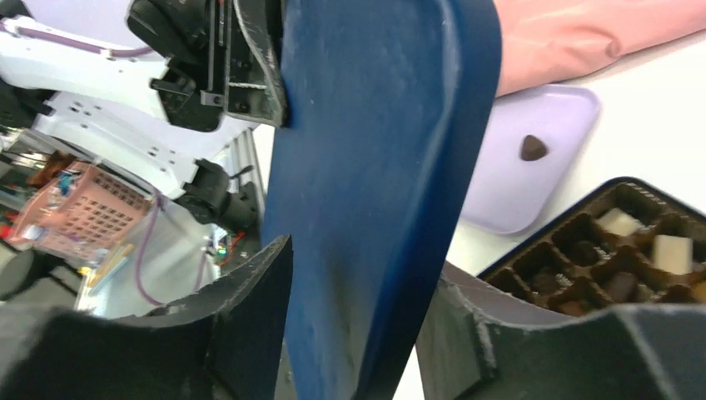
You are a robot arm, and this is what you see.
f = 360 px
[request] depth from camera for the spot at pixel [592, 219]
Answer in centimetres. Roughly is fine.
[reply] 32cm
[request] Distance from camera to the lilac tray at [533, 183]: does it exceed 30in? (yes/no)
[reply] no
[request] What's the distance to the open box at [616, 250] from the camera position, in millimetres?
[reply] 299mm
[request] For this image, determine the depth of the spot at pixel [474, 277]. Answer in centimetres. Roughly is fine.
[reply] 10cm
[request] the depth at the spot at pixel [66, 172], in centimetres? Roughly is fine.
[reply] 95cm
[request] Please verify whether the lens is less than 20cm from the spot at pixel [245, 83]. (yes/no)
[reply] no
